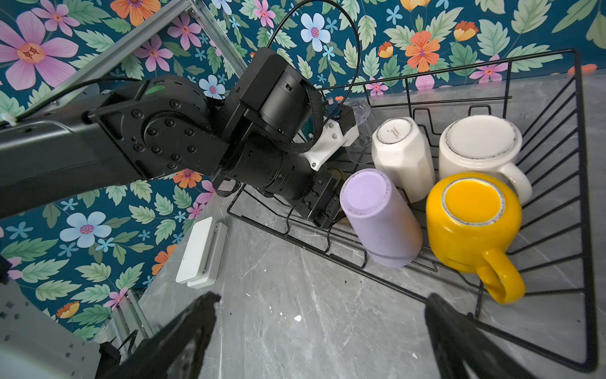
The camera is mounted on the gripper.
Q: how far are the fingertips from the plain white mug near (480, 141), in cm?

27.4 centimetres

Q: how far are the fingertips from the yellow mug near (474, 208), in cm?

18.9 centimetres

Q: how far are the fingertips from the lilac tumbler near (386, 225), in cm?

16.0 centimetres

